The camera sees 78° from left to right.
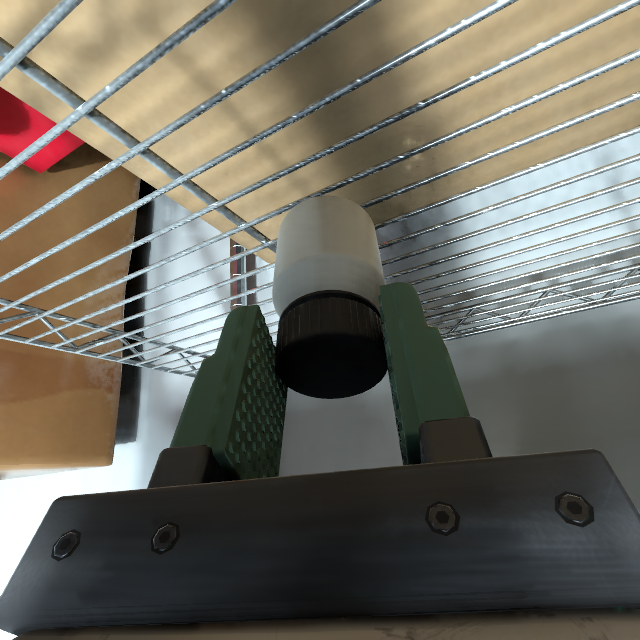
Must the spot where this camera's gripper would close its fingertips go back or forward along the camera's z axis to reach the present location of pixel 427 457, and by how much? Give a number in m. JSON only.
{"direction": "back", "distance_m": 0.061}

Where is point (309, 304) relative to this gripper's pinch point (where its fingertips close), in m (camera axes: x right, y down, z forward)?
(-0.006, -0.011, -0.006)

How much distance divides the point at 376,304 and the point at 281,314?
0.113ft

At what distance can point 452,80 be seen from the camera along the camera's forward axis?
27.3 cm

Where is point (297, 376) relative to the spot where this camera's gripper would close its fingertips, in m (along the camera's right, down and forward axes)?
(-0.010, 0.012, 0.000)

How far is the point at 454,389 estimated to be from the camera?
0.082 m

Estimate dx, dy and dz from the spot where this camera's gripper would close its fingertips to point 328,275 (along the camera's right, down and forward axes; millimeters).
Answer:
(0, -21, 2)

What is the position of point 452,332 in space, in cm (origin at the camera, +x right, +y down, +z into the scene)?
(13.7, 1.3, 40.7)

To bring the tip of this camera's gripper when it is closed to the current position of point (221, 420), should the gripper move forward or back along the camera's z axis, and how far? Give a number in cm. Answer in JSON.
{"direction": "back", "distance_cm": 4.3}

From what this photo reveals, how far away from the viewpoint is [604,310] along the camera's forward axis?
407mm

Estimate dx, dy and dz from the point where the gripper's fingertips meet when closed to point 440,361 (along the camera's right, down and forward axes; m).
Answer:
(0.024, 0.003, -0.043)

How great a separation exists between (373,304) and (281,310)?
0.112ft

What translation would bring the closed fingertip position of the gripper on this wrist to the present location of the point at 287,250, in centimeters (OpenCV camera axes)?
(-1.5, -3.2, 1.5)

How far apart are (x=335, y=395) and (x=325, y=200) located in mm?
78

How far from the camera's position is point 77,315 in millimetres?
625

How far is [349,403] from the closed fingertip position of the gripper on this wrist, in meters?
0.402

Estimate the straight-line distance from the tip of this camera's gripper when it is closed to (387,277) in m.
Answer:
0.151

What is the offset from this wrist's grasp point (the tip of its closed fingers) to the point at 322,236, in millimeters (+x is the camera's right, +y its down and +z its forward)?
(-2, -37, 11)

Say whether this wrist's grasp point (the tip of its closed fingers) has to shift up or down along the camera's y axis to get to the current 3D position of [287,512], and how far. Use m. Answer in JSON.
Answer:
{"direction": "down", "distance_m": 0.024}

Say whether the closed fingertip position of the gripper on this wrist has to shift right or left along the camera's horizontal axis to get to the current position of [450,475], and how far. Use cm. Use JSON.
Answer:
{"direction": "right", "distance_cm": 1.7}
